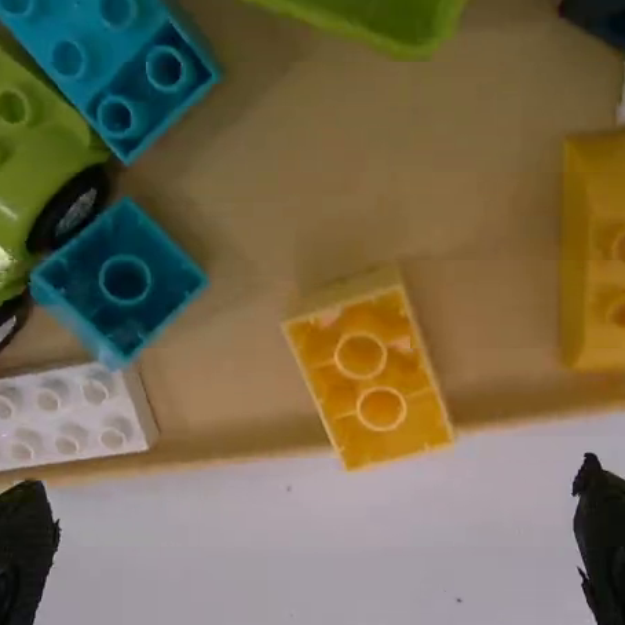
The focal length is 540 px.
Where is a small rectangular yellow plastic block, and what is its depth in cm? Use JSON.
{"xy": [369, 376], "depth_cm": 13.9}
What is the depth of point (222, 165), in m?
0.15
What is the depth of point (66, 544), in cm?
20.3
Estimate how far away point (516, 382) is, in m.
0.16
